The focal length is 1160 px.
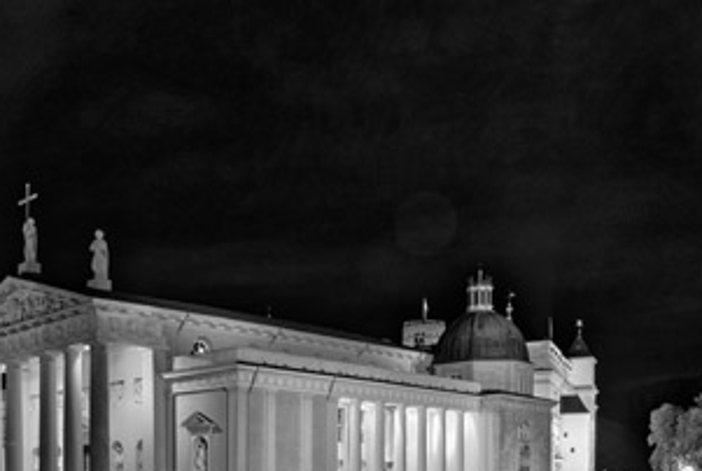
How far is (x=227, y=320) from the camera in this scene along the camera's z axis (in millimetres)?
79276

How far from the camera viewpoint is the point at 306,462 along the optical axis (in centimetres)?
7297

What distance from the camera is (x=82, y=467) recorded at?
229ft

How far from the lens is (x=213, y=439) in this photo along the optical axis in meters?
68.8

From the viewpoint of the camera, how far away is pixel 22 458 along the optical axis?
7753 centimetres

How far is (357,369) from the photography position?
80499 mm

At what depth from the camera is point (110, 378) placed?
2879 inches

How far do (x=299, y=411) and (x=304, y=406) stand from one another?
1.80 ft

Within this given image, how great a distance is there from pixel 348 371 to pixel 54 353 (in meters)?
19.7

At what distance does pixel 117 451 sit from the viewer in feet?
244

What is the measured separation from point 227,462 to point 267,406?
4.22 meters

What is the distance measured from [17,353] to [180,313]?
40.5 ft

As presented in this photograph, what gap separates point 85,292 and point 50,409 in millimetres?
8127

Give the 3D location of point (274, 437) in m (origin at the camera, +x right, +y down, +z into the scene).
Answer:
(-4.75, 12.28, 70.58)

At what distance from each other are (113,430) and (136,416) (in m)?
1.83

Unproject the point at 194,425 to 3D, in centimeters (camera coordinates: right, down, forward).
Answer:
(-942, 1144, 6920)

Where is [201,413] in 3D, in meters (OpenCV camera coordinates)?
(-8.99, 10.72, 69.12)

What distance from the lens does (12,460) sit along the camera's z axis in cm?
7751
